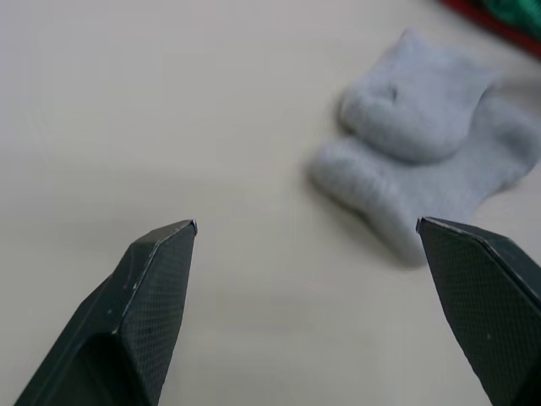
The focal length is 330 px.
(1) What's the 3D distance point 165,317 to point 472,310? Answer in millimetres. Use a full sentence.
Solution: Between point 165,317 and point 472,310, the distance is 68 mm.
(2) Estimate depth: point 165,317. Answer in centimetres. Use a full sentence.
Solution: In this image, the depth of point 165,317 is roughly 7 cm.
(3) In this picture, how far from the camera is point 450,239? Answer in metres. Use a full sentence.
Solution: The distance between the lens and point 450,239 is 0.08 m.
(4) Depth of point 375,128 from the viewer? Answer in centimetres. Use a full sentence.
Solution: The camera sees point 375,128 at a depth of 18 cm.
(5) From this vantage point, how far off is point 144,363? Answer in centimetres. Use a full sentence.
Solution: From where the picture was taken, point 144,363 is about 6 cm away.
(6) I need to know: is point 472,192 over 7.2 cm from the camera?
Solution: Yes
